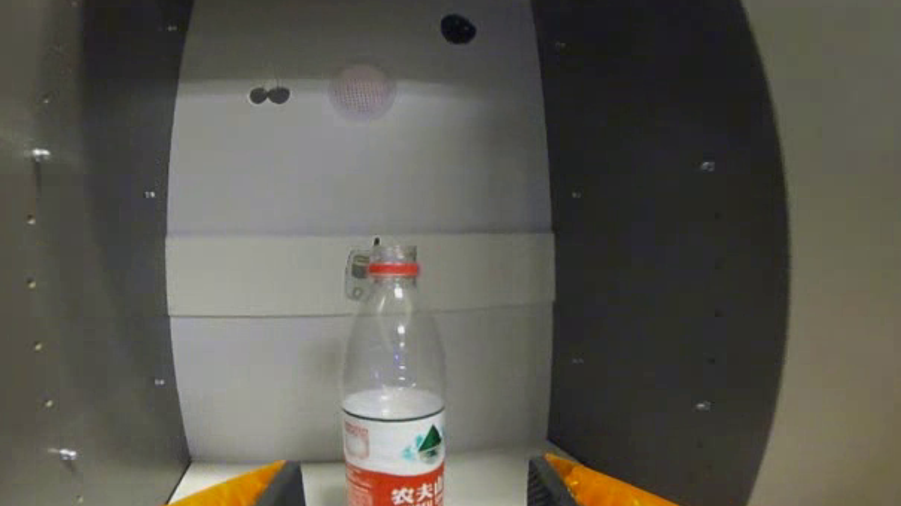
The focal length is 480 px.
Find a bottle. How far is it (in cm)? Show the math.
Location: (393, 350)
Edges: (341, 402), (444, 402)
Size in pixels = 444 - 341 = 103 px
True size ≈ 5.8 cm
Depth = focal length · true size / size in pixels = 480 · 5.8 / 103 = 27.0 cm
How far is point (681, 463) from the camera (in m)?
0.245
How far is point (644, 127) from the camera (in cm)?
30.0
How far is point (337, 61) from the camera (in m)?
0.425
